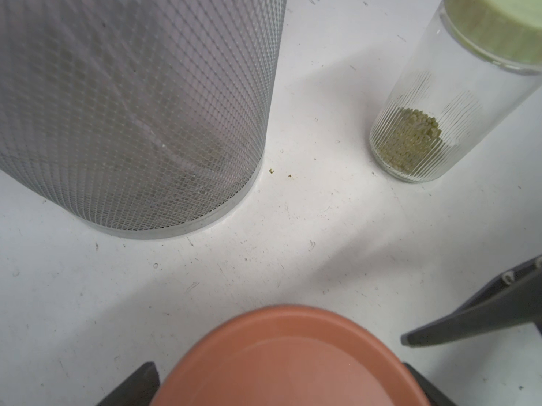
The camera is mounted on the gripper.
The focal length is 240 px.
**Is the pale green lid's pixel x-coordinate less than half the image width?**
no

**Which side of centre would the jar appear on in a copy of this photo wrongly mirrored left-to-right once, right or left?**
left

